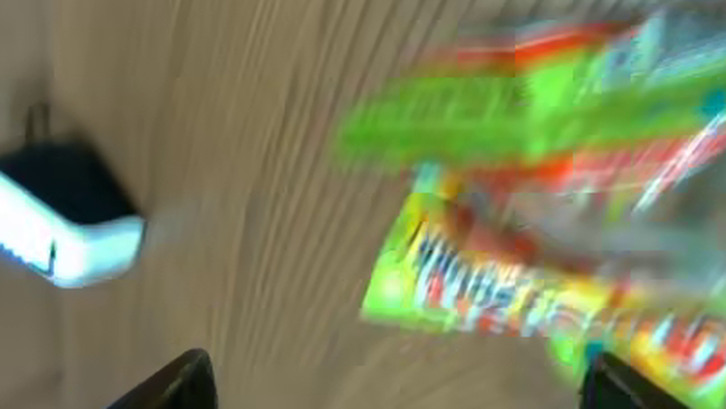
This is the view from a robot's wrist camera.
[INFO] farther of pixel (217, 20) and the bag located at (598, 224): Pixel (217, 20).
